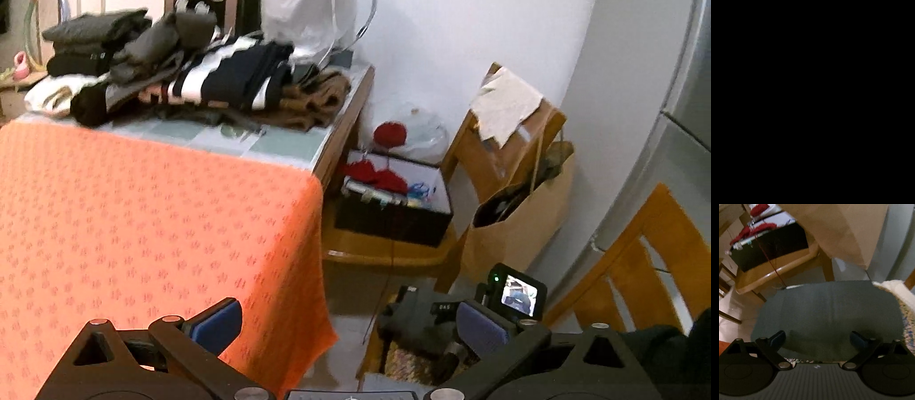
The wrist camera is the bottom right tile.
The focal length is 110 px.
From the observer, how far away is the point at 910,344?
0.553 ft

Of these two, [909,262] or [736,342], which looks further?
[909,262]

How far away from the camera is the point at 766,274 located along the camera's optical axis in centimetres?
35.7

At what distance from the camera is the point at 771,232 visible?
0.953 feet

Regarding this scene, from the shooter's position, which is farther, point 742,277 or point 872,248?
point 742,277

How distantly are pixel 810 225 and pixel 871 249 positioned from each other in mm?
165

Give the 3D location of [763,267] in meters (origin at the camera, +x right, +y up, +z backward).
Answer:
(-0.200, 0.129, -0.370)

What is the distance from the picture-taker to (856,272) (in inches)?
30.71

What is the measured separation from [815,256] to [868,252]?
0.197 m

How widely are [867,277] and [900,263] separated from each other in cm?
38.1

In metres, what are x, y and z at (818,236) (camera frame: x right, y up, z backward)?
(0.003, 0.126, -0.192)

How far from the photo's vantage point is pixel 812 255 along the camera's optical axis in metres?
0.372

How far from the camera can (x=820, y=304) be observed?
0.187 metres

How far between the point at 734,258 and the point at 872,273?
0.798 metres

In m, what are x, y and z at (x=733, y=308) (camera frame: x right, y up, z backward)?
(-0.867, -0.058, -0.935)

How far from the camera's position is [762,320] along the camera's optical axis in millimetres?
185

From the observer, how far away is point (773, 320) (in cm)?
18.3

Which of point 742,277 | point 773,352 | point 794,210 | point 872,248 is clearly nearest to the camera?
point 773,352

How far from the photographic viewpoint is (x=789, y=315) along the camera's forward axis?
0.603 feet

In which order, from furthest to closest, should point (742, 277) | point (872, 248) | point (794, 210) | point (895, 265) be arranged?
point (895, 265) → point (742, 277) → point (872, 248) → point (794, 210)

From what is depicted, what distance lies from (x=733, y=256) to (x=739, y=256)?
0.97 inches

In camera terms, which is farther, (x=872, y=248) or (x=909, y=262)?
(x=909, y=262)

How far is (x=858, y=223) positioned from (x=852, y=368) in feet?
0.725
